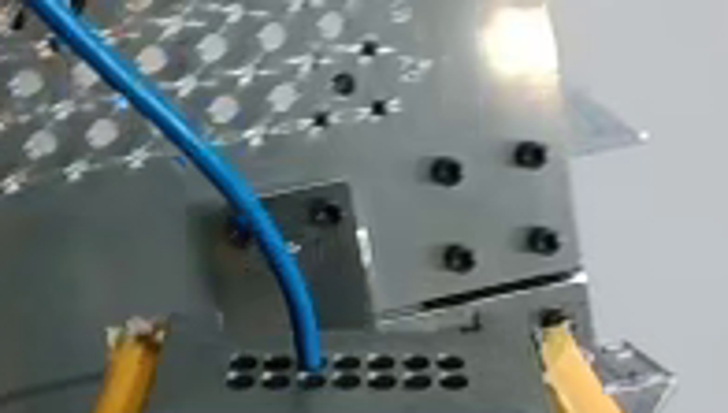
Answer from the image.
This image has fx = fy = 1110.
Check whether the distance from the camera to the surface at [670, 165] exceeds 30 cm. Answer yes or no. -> Yes
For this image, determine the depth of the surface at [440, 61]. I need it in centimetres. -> 37.1
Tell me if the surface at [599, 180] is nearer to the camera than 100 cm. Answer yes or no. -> Yes
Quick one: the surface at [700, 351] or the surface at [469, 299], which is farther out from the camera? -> surface at [700, 351]
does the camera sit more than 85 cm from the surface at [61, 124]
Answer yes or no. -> No
